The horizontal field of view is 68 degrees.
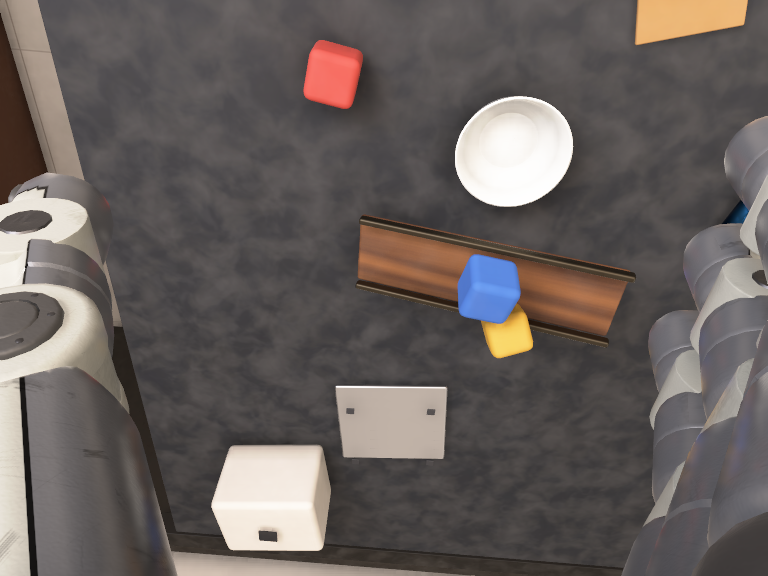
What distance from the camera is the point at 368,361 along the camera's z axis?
82.5 cm

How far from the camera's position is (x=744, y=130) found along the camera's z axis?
0.453ft

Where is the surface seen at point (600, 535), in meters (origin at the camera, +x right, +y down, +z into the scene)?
(0.408, 0.467, 1.064)

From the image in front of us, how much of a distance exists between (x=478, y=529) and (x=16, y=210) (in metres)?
1.084

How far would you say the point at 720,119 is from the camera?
1.958ft

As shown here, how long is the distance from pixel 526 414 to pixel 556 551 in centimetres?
40.7

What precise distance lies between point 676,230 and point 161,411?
794 millimetres

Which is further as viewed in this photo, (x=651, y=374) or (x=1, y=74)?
(x=1, y=74)

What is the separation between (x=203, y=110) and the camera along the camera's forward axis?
2.019ft

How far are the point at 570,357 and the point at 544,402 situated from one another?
96 millimetres

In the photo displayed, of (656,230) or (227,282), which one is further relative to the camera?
(227,282)

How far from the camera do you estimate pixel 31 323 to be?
96mm

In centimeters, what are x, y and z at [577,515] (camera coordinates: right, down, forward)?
(35.3, 41.5, 102.9)

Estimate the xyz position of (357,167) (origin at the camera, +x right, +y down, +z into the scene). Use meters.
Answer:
(-0.030, -0.138, 0.647)

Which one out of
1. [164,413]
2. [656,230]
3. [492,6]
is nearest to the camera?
[492,6]

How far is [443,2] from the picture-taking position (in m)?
0.543

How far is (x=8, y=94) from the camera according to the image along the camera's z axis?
1288 mm

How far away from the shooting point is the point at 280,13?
0.555m

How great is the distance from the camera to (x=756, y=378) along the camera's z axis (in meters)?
0.072

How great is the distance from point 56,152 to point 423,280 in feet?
3.968

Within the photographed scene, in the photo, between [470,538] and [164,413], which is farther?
[470,538]

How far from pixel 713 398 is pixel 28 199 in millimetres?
160

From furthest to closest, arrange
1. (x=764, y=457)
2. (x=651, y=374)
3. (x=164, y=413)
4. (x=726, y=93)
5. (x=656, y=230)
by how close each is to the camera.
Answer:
(x=164, y=413) → (x=651, y=374) → (x=656, y=230) → (x=726, y=93) → (x=764, y=457)
